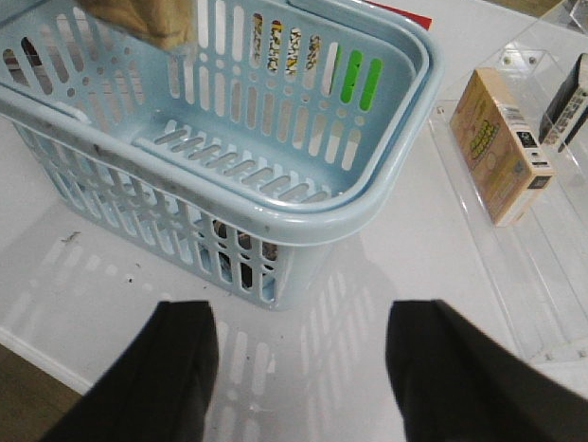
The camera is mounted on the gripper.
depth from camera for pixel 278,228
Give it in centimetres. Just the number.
24.4

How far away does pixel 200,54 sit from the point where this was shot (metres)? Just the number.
0.463

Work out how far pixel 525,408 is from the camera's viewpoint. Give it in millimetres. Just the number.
71

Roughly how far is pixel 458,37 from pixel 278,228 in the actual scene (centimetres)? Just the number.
58.2

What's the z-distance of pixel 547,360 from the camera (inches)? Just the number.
16.2

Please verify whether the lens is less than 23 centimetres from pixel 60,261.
no

